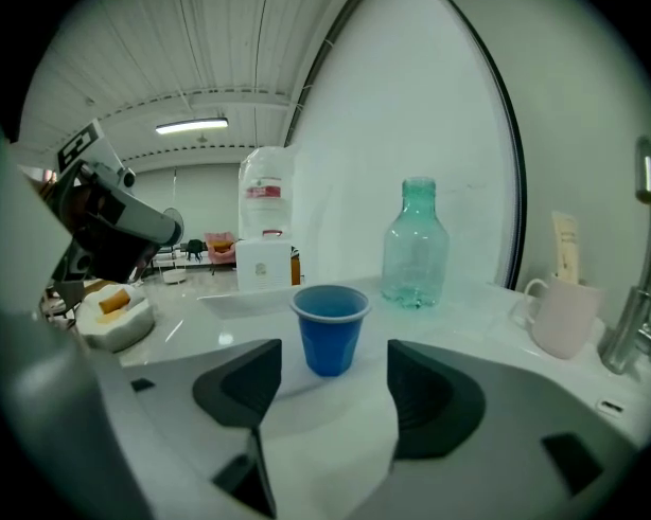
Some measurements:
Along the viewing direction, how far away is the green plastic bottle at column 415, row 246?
about 10in

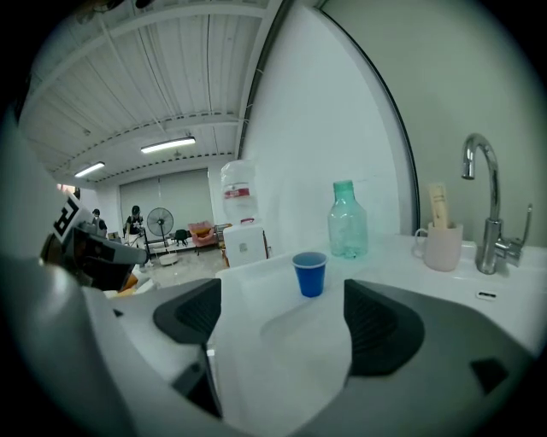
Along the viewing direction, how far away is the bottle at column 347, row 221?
about 14in

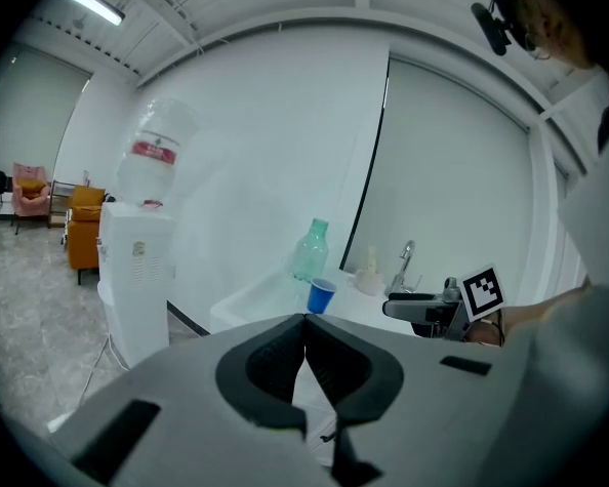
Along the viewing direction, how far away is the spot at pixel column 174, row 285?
about 37in

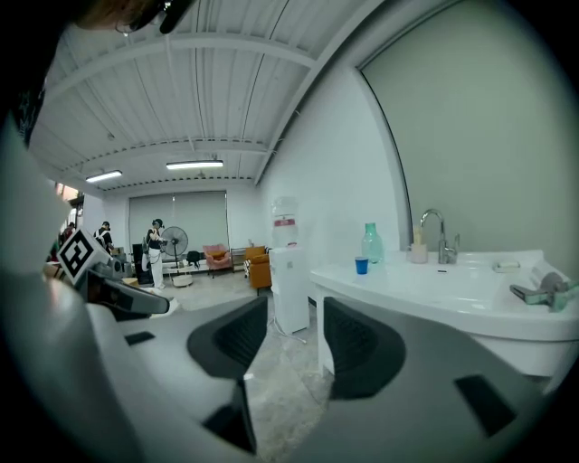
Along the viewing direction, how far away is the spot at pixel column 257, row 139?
about 99in

